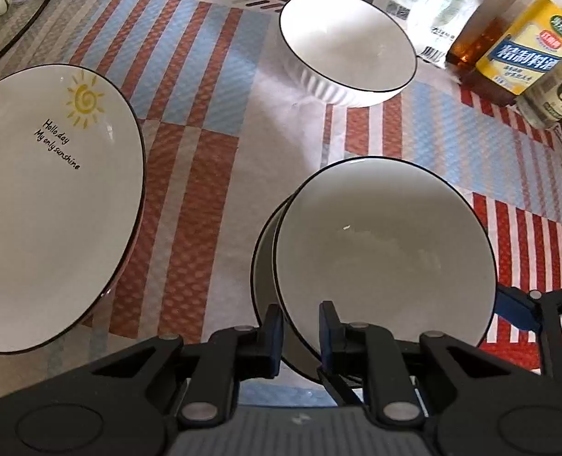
Depth of the surface at <466, 1> from the viewer?
Around 10.2 inches.

Checking: how far is the surface at <383, 284> from my camera right now?
Around 6.8 inches.

depth from camera for the surface at <101, 195>
Around 7.9 inches.

Tell me: the surface at <142, 166> or the surface at <361, 344>, which is nearer the camera?
The surface at <361, 344>.

Range to the surface at <518, 200>?
Around 12.2 inches.

Is the surface at <289, 254> less than 8 inches away from where the picture was taken?
Yes.

how far away is the surface at <101, 195> from the surface at <361, 344>
Around 7.2 inches.

Distance, the surface at <383, 284> to the surface at <518, 200>?
Around 10.0 inches.

